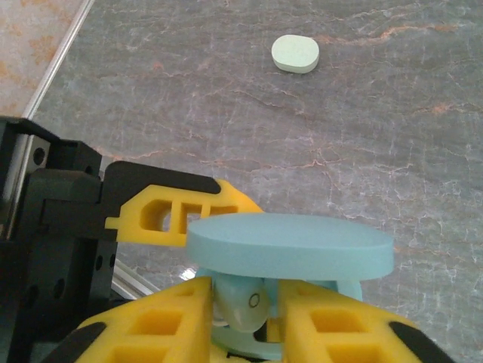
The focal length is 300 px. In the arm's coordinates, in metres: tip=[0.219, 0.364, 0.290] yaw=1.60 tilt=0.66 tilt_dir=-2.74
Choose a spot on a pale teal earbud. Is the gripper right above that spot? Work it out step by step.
Pale teal earbud: pixel (241, 308)
Where the gripper would land: (245, 290)
Error right in the image ≈ 0.001 m
Error up in the image ≈ -0.004 m
Image right, in the arm's axes = (cos(yaw), sin(yaw)) = (cos(1.60), sin(1.60)) = (-0.029, 1.000)
Image up, in the arm's axes = (-sin(yaw), cos(yaw)) = (-1.000, -0.029)
Move = error right × image right + error up × image up = 0.001 × (-0.029, 1.000) + (-0.004) × (-1.000, -0.029) = (0.004, 0.001) m
Goal = tip + move = (0.219, 0.364) + (0.004, 0.001) = (0.223, 0.365) m
Distance to move = √(0.004² + 0.001²) = 0.004 m
Lined up (within 0.02 m)? 0.004 < 0.02, so yes
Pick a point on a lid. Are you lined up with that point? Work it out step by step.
Lid: pixel (290, 245)
Where the gripper would land: (245, 290)
Error right in the image ≈ 0.017 m
Error up in the image ≈ 0.015 m
Image right, in the arm's axes = (cos(yaw), sin(yaw)) = (cos(1.60), sin(1.60)) = (-0.029, 1.000)
Image up, in the arm's axes = (-sin(yaw), cos(yaw)) = (-1.000, -0.029)
Move = error right × image right + error up × image up = 0.017 × (-0.029, 1.000) + 0.015 × (-1.000, -0.029) = (-0.015, 0.017) m
Goal = tip + move = (0.219, 0.364) + (-0.015, 0.017) = (0.204, 0.381) m
Distance to move = √((-0.015)² + 0.017²) = 0.023 m
Lined up (within 0.02 m)? 0.023 ≥ 0.02, so no
